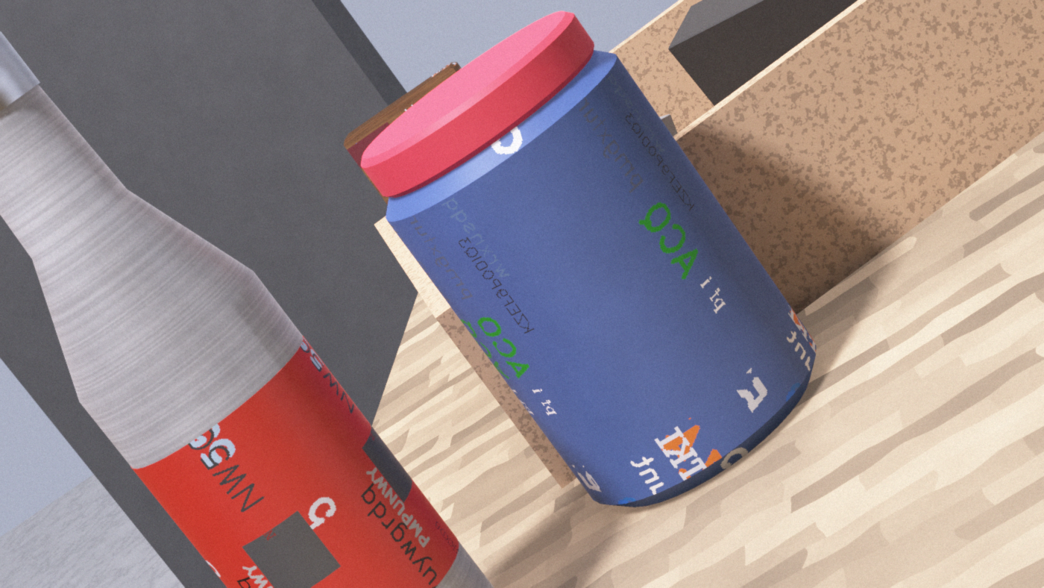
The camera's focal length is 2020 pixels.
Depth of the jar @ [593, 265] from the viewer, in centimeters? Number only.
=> 59.6
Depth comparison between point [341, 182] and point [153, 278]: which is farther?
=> point [341, 182]
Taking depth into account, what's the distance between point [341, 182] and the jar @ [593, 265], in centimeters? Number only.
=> 232.2
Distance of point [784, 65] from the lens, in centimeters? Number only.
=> 68.8
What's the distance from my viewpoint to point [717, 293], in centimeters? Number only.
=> 61.0
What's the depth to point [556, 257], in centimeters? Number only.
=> 59.6
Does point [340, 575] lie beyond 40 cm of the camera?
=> yes
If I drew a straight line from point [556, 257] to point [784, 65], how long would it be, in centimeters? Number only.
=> 13.9
